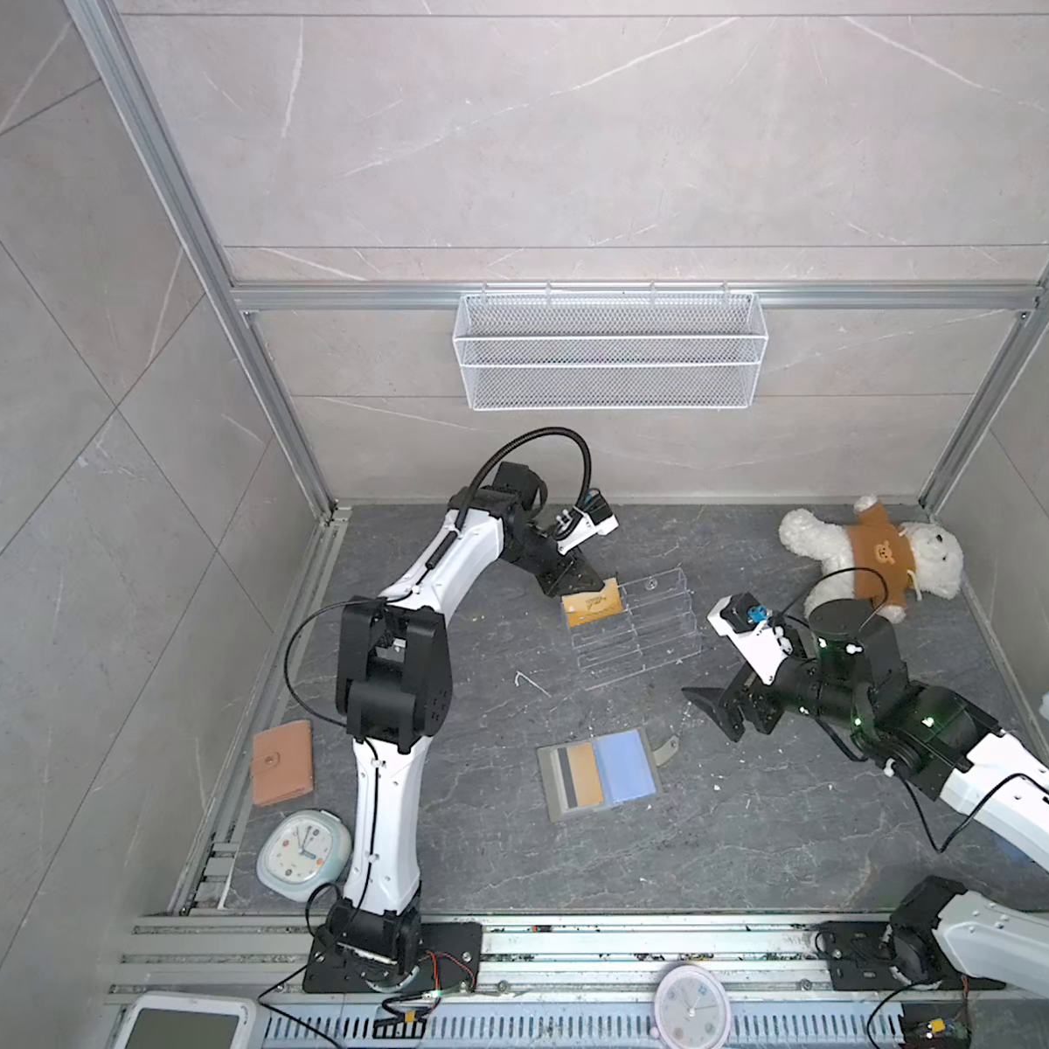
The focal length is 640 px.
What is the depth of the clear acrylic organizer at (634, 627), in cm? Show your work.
Edge pixels: (619, 586), (648, 668)
Real size ≈ 13.8 cm
Apparent size = √((648 - 619)² + (668 - 586)²) = 87 px
Distance = focal length × real size / apparent size = 640 × 13.8 / 87 = 101.5 cm
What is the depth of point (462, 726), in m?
0.943
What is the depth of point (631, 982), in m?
0.741
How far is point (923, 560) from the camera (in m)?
1.048
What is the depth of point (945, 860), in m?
0.825
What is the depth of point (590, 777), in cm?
88.6
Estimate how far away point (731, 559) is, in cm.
115.0
